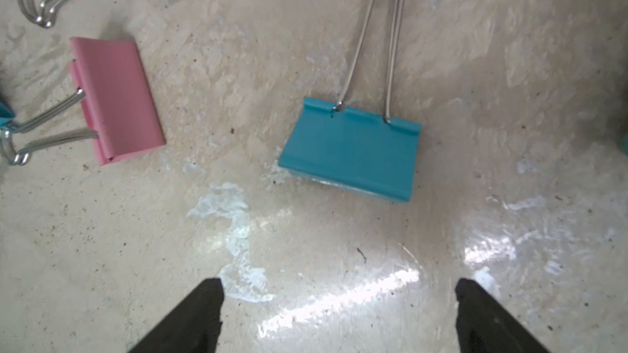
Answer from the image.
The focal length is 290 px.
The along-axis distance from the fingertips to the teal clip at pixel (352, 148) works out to 3.7 cm.
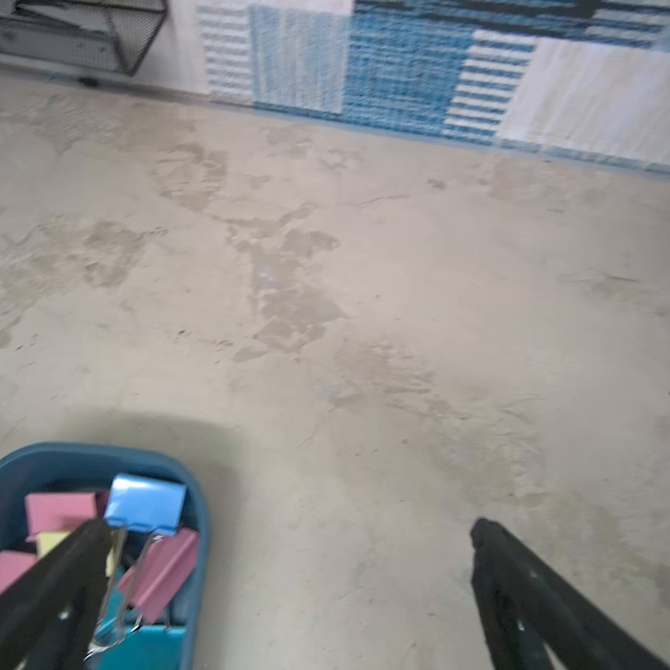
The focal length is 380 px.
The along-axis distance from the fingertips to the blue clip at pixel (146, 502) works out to 12.9 cm.
